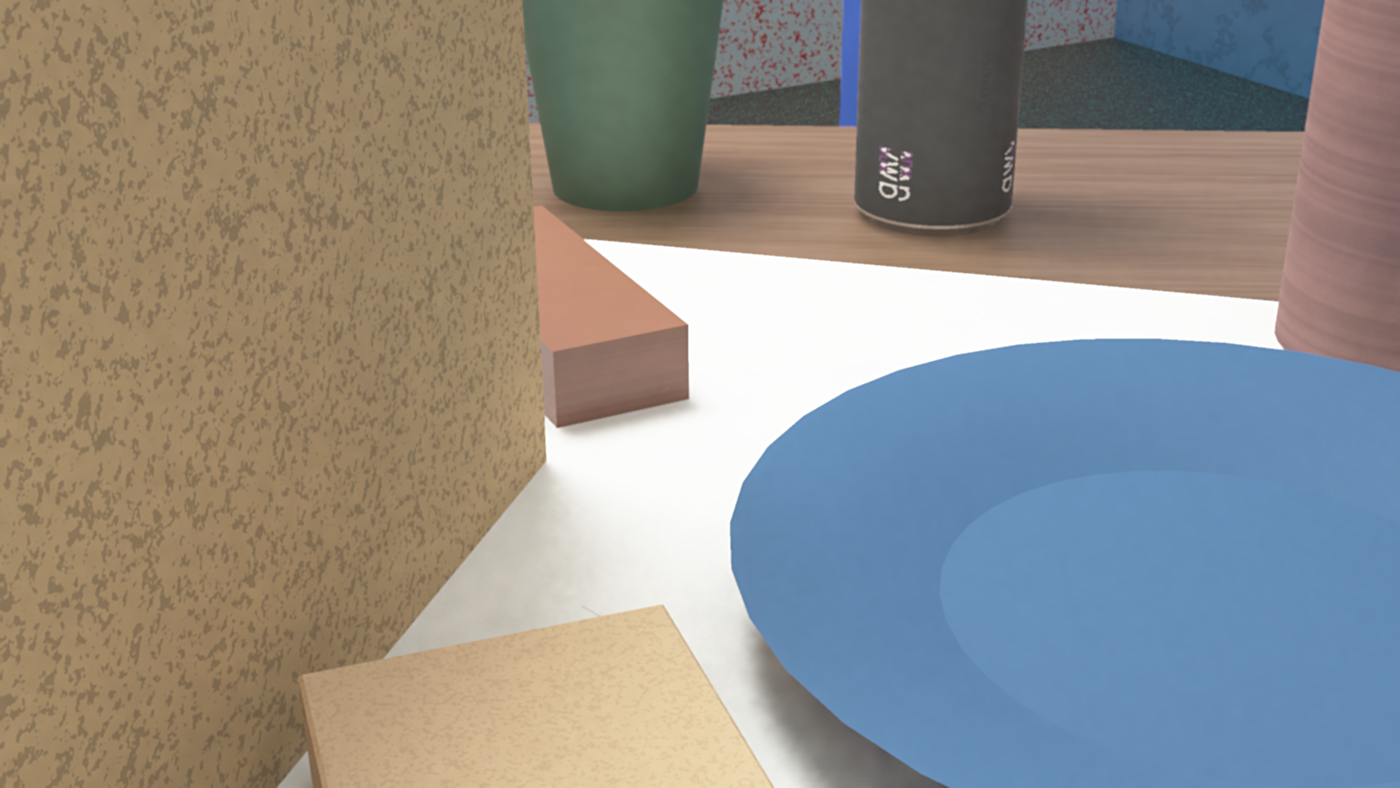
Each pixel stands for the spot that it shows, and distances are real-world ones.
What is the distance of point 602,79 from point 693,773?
0.329m

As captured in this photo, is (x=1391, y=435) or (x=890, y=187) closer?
(x=1391, y=435)

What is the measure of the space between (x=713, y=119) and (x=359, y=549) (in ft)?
10.006

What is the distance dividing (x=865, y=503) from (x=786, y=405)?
74 millimetres

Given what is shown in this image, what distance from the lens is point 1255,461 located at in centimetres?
38.6

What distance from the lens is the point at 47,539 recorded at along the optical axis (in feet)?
0.731

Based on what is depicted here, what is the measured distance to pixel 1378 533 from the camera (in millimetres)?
360

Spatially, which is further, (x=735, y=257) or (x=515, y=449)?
(x=735, y=257)

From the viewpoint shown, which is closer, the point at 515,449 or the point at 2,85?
the point at 2,85

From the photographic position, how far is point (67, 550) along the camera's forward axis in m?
0.227

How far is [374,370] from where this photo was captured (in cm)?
30.9

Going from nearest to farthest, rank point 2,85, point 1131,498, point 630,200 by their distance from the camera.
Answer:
point 2,85 → point 1131,498 → point 630,200

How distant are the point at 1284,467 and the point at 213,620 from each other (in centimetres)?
24.4

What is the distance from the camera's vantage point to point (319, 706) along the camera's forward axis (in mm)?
276

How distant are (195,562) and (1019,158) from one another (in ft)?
1.404

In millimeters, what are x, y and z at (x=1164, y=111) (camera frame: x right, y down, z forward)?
(933, -567, 3332)

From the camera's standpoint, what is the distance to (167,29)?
235 mm

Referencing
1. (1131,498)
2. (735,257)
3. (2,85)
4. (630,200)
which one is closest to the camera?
(2,85)

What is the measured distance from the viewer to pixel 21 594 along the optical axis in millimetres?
219

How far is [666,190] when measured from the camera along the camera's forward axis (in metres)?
0.571

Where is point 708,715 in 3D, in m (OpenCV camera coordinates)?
(0.001, 0.053, 0.273)

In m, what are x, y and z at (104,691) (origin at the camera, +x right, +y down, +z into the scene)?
(-0.086, 0.043, 0.239)

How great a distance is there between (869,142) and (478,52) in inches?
9.04
